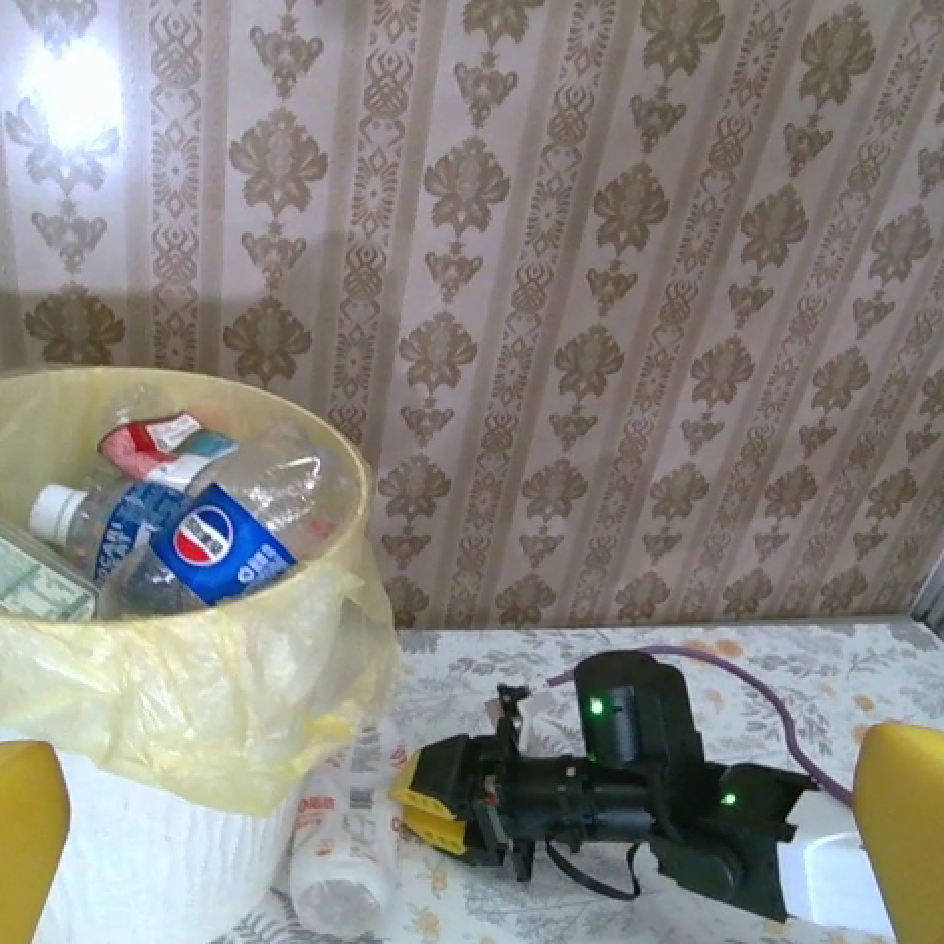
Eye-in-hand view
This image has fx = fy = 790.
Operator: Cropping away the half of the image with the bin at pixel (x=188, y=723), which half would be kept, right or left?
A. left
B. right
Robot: B
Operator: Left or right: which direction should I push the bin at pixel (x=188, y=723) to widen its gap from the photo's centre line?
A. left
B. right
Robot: A
